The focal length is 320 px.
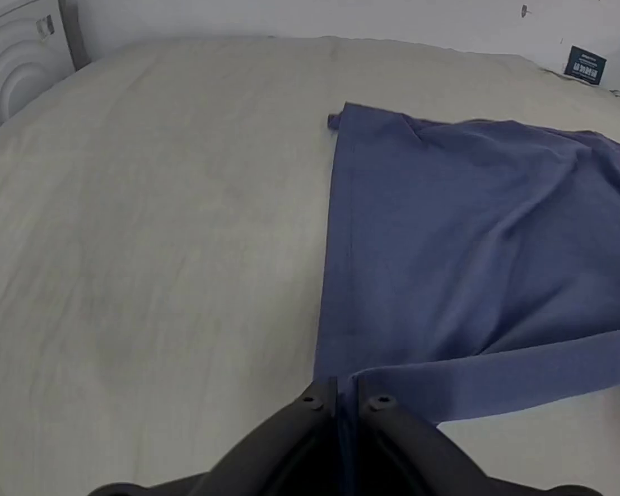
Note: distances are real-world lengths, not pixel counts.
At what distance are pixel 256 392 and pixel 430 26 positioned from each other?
1.059 meters

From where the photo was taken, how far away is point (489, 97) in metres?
0.471

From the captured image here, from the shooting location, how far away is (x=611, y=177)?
0.256m

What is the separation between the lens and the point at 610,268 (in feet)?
0.617

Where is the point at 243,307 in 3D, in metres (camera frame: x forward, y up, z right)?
(0.223, -0.042, -0.048)

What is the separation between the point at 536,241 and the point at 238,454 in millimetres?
262

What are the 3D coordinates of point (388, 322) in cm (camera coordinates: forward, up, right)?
(19.2, -4.7, 4.9)

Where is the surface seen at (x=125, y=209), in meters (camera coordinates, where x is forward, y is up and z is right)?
(0.293, 0.038, -0.190)

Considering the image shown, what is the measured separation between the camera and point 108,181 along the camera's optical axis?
325 millimetres

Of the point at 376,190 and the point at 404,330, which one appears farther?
the point at 376,190

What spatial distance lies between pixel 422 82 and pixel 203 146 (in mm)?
406

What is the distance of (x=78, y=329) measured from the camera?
20.9 cm

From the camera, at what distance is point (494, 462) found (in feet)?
0.465

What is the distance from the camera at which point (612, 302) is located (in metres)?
0.166

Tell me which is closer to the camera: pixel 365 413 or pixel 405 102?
pixel 365 413

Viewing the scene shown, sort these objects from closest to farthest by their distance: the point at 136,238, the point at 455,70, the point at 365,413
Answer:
the point at 365,413 → the point at 136,238 → the point at 455,70

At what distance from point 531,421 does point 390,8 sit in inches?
41.22

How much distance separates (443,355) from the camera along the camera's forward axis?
0.170 meters

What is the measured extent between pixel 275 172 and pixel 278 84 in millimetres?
259

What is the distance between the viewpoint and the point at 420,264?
0.221m

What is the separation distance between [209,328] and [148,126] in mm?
345

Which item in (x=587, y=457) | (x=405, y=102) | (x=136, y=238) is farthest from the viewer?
(x=405, y=102)
